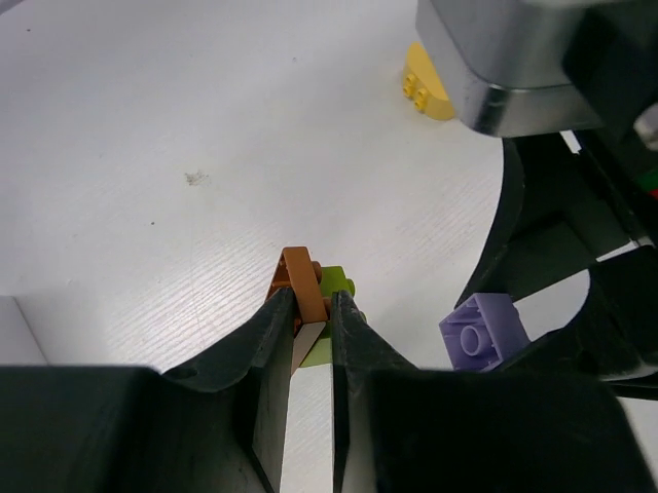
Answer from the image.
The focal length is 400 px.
[request] The surface at (290, 30) or the surface at (621, 348): which one is nearer the camera?
(1) the surface at (621, 348)
(2) the surface at (290, 30)
[reply] (1)
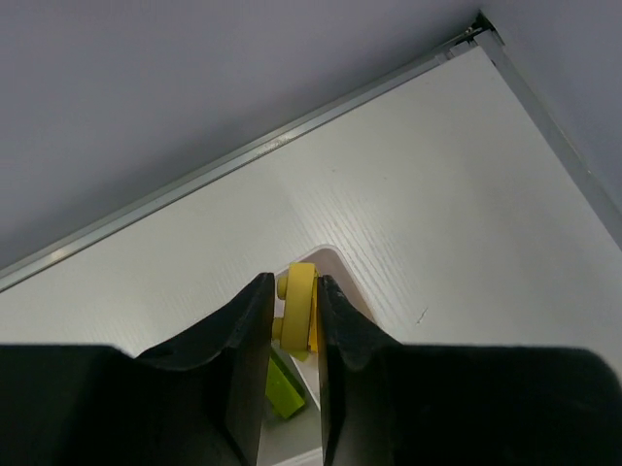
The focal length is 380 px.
[request] The surface at (285, 256) or the surface at (343, 302): which one is nearer the camera?
(1) the surface at (343, 302)
(2) the surface at (285, 256)
[reply] (1)
